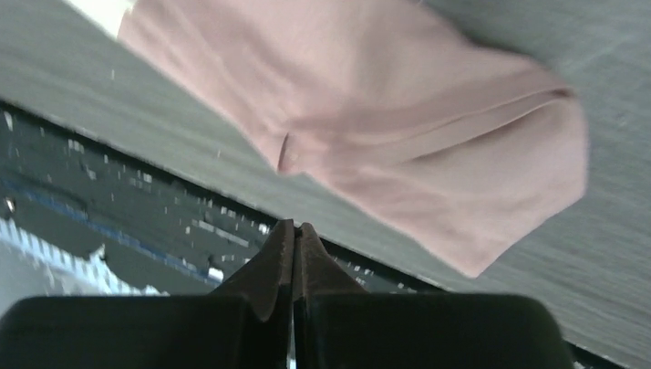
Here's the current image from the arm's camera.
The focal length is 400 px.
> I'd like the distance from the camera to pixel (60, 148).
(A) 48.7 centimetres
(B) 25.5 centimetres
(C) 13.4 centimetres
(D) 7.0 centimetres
B
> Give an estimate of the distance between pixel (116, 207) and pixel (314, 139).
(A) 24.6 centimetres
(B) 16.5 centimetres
B
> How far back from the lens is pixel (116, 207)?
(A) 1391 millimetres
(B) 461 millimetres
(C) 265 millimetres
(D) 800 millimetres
C
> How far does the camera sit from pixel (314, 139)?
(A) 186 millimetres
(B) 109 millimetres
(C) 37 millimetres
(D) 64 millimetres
A
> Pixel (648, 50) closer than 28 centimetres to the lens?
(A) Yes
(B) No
A
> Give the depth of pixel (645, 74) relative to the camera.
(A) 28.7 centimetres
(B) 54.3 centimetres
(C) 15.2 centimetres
C
